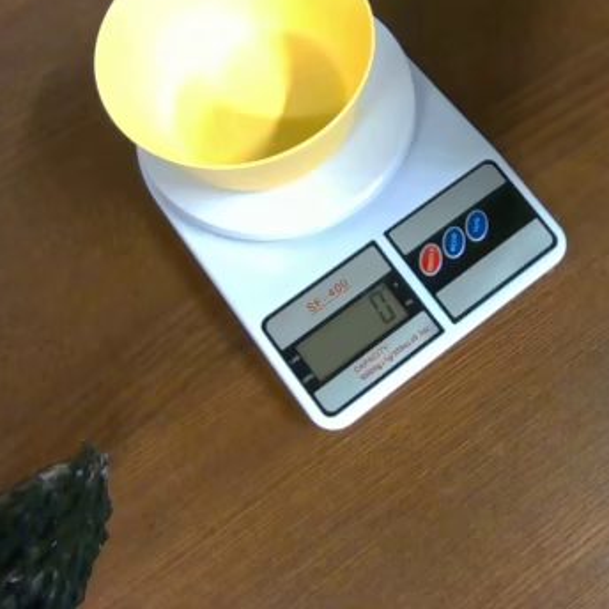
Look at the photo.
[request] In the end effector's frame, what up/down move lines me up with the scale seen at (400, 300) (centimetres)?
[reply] Down 5.3 cm
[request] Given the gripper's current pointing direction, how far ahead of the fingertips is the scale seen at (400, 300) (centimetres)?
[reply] 17.5 cm
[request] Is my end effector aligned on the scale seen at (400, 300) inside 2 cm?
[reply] No
